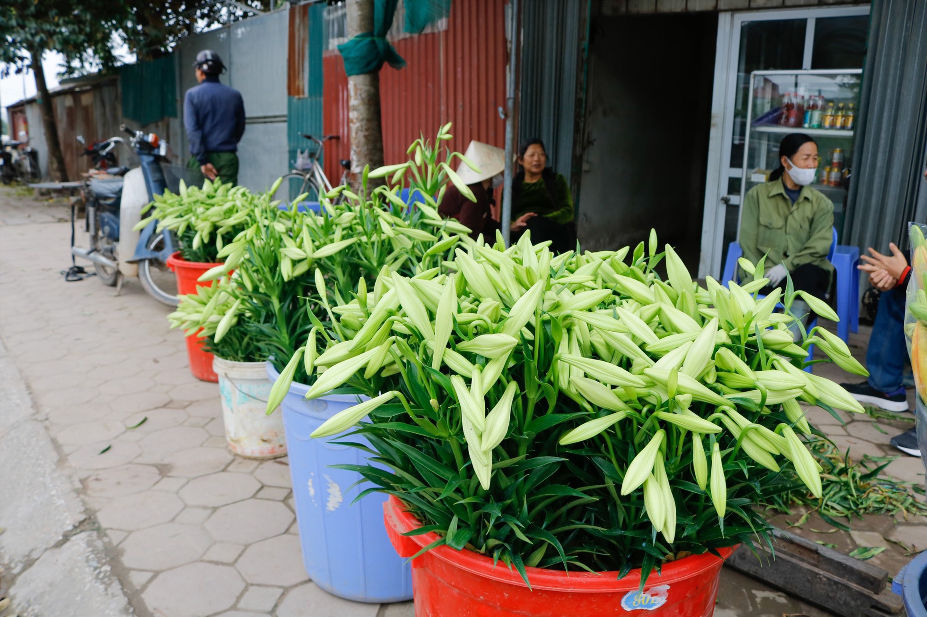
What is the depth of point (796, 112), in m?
5.06
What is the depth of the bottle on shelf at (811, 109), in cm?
500.8
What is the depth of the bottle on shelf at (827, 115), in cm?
490.2
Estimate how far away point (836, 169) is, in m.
4.87
